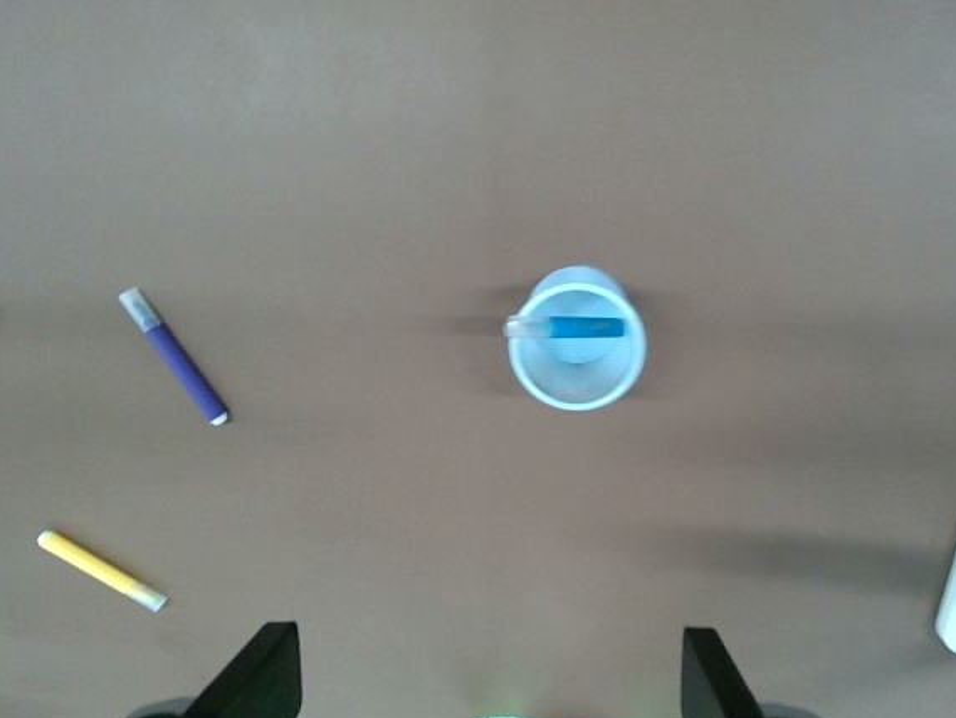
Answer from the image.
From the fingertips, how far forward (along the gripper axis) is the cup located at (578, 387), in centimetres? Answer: 31.8
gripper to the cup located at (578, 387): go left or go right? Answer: right
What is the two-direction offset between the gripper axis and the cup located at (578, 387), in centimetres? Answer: 4.2 to the right, 3.7 up
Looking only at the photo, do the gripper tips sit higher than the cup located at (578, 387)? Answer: no
